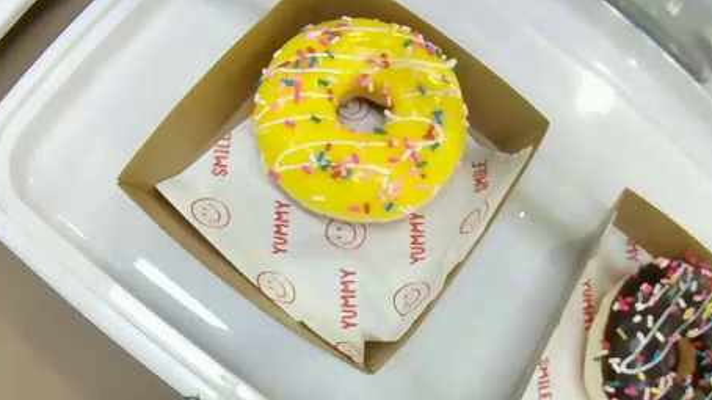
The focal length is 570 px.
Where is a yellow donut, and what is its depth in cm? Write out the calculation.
Position in the image: (363, 178)
Endpoints: (255, 109), (465, 131)
Size in the image = √((465 − 255)² + (131 − 109)²) = 211 px
True size ≈ 9.0 cm
Distance from the camera = focal length × true size / size in the image = 570 × 9.0 / 211 = 24.3 cm
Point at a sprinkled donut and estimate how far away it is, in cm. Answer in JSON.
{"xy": [667, 334], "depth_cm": 22.2}
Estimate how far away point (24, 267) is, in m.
0.243
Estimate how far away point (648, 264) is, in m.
0.239
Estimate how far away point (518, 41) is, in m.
0.283
